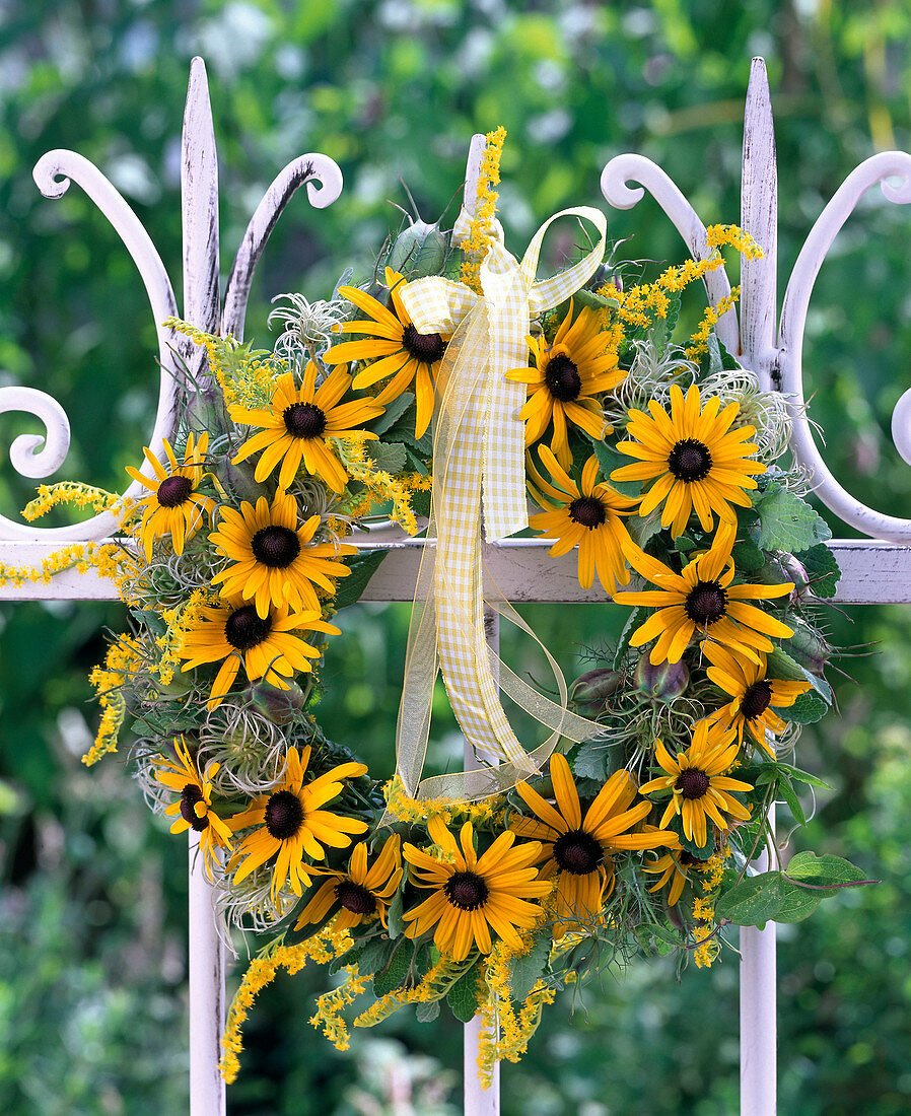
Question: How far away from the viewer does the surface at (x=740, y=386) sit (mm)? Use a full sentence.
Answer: In camera coordinates, the surface at (x=740, y=386) has a depth of 742mm.

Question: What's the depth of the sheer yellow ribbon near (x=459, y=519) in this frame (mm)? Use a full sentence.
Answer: The depth of the sheer yellow ribbon near (x=459, y=519) is 705mm.

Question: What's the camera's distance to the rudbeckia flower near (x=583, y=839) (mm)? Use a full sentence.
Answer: The rudbeckia flower near (x=583, y=839) lies at roughly 712mm from the camera.

